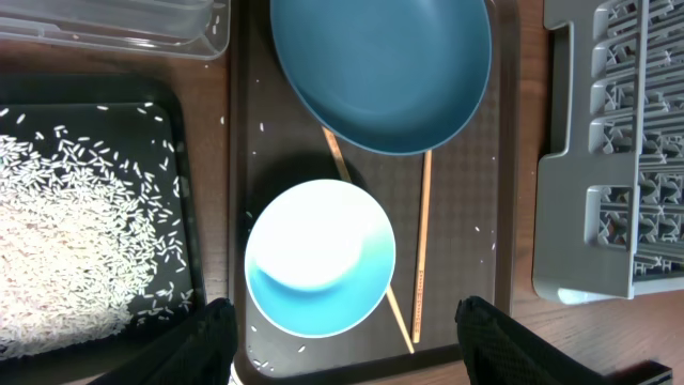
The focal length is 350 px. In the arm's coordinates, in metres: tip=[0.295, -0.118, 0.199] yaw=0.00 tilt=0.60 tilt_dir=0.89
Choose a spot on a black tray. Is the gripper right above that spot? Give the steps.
Black tray: at (56, 97)
Spot straight below the gripper: (250, 239)
Error right in the picture ~ -0.123 m
Error up in the picture ~ 0.096 m
Picture right, in the arm's axes = (cos(yaw), sin(yaw)) = (cos(0.00), sin(0.00)) = (1.000, 0.000)
Picture up, in the arm's axes = (-sin(yaw), cos(yaw)) = (0.000, 1.000)
Move = error right * picture right + error up * picture up = -0.123 * (1.000, 0.000) + 0.096 * (0.000, 1.000) = (-0.123, 0.096) m
Target = tip + move = (0.295, -0.118) + (-0.123, 0.096) = (0.172, -0.022) m
Length of the move = sqrt((-0.123)**2 + 0.096**2) = 0.156 m
Lined up (within 0.02 m)? 0.156 >= 0.02, so no
